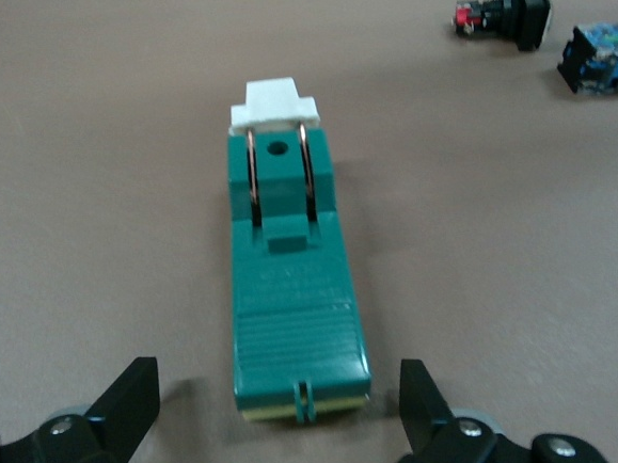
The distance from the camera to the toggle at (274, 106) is 0.180 meters.
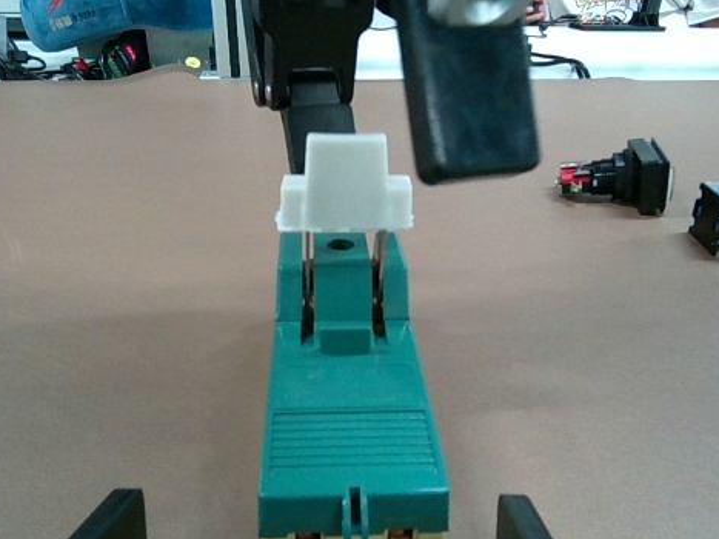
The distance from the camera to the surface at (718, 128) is 0.535 meters.
